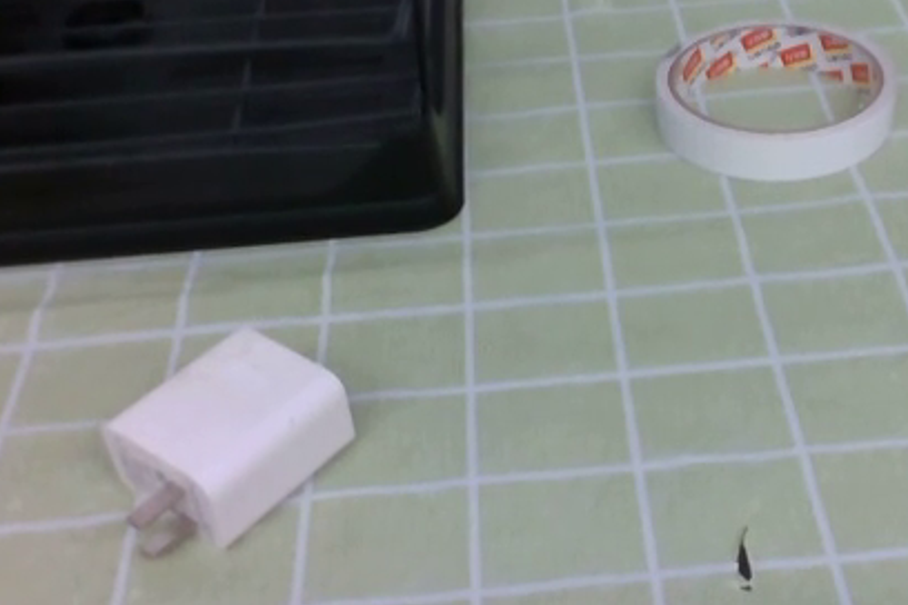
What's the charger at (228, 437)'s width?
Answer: 6.6 cm.
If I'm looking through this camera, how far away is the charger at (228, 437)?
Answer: 37.4 cm.
